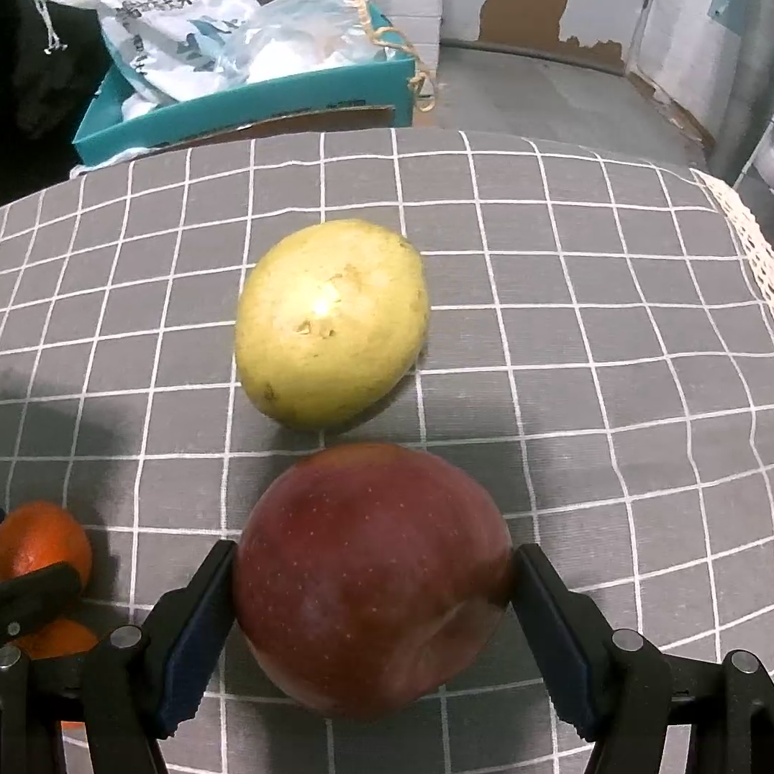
Operator: what's the real distance the big red apple located at x=373, y=560 to the small orange located at x=37, y=534
Robot: 0.133 metres
Operator: Okay, the small orange located at x=37, y=534 versus the big red apple: which one's closer to the camera?
Robot: The big red apple
Operator: How broad is the yellow fruit located at x=333, y=307?
Robot: 0.066 metres
